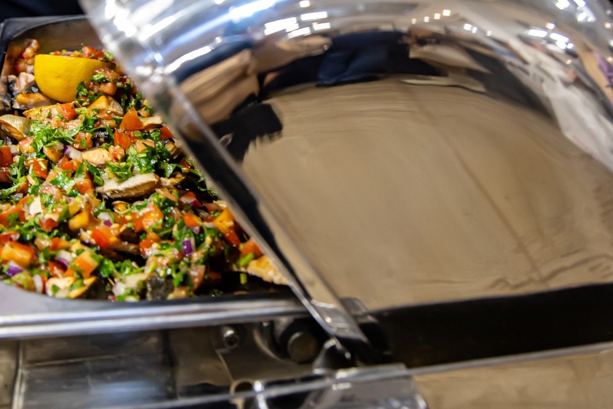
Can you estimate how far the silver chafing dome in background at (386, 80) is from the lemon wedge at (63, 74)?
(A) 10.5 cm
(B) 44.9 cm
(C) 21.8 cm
(B)
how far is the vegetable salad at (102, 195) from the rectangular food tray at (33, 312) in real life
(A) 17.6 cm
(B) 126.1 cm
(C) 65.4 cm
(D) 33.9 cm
(A)
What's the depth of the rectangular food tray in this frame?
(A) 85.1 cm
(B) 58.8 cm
(B)
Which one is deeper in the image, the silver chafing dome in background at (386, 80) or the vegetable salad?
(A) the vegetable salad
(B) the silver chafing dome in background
(A)
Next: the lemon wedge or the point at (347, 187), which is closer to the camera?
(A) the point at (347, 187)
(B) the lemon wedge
(A)
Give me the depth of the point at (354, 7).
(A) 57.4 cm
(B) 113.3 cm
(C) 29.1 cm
(A)
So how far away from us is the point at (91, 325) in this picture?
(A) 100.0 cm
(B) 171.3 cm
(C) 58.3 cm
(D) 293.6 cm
(C)
